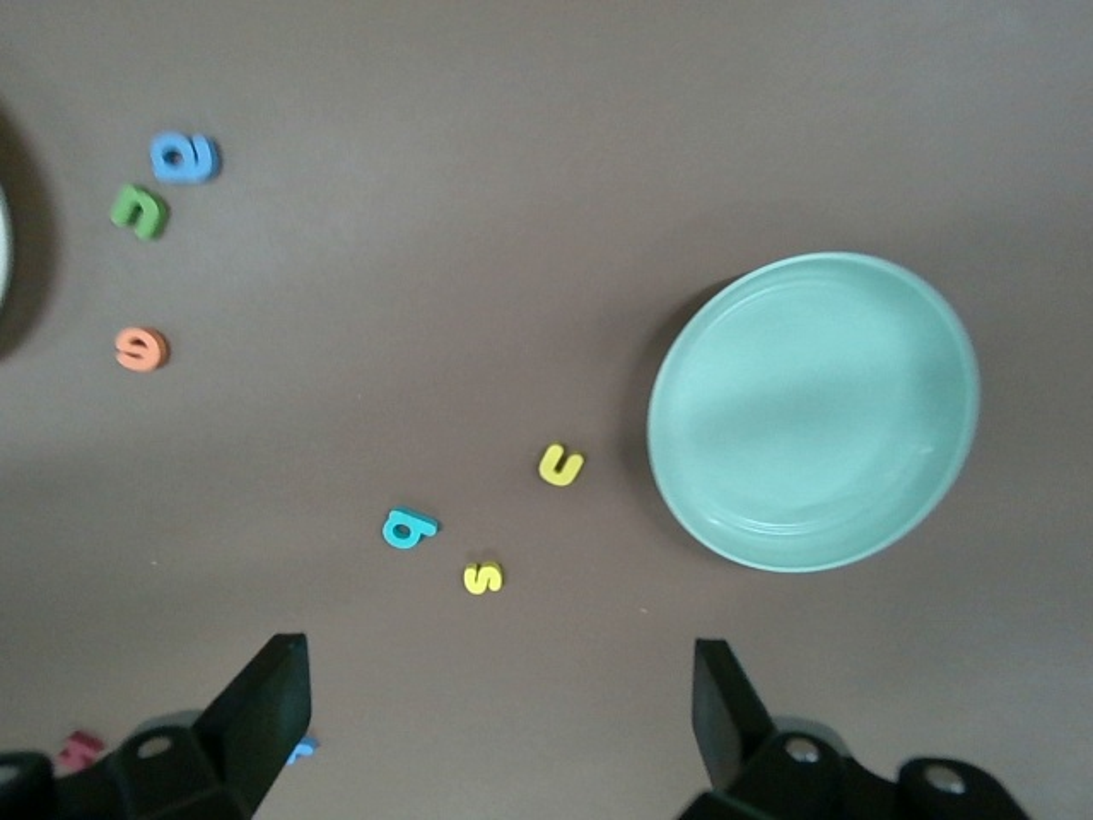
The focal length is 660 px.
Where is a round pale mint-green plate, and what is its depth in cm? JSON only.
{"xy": [813, 409], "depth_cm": 41.5}
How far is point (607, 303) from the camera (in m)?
0.40
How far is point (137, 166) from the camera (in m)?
0.37
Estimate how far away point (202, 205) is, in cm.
37.8
